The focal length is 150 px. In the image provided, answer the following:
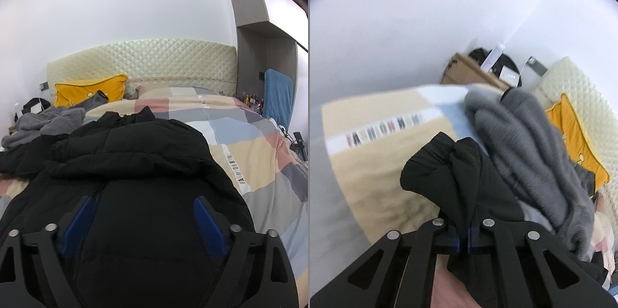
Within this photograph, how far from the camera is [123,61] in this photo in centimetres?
94.0

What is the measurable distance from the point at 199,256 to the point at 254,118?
75.6 centimetres

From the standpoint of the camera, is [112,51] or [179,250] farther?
[112,51]

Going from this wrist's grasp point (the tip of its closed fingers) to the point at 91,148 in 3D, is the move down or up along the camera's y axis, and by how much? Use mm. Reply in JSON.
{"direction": "up", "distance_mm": 52}

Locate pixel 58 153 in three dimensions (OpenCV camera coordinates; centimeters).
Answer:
(-25.5, -0.2, 33.2)

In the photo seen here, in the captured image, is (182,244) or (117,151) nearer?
(182,244)

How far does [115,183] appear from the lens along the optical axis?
0.262 meters

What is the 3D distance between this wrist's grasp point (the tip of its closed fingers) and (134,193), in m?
0.119

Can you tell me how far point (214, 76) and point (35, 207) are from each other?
4.278ft

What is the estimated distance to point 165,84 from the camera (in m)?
1.034

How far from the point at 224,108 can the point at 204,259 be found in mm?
742

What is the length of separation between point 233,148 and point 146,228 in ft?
1.322

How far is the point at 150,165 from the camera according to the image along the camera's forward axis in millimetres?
270

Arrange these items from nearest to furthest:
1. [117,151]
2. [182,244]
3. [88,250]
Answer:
[88,250], [182,244], [117,151]

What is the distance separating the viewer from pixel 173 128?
35.0cm

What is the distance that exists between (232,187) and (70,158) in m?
0.372

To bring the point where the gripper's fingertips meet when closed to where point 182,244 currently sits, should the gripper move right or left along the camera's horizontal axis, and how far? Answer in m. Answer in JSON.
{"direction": "right", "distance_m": 0.051}

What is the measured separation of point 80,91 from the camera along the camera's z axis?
920mm

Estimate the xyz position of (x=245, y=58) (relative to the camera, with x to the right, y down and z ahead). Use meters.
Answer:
(0.824, -0.834, 0.884)

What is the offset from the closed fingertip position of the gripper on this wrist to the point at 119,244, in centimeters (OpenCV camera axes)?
(-3.1, 7.4, 2.7)

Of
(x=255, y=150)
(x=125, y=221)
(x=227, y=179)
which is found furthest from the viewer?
(x=255, y=150)

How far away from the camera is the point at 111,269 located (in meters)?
0.125

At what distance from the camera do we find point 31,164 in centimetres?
33.2

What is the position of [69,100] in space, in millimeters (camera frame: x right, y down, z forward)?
(-633, -414, 919)

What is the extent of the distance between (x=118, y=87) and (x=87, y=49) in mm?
472

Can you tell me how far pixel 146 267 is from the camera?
134mm

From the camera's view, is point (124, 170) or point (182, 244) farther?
point (124, 170)
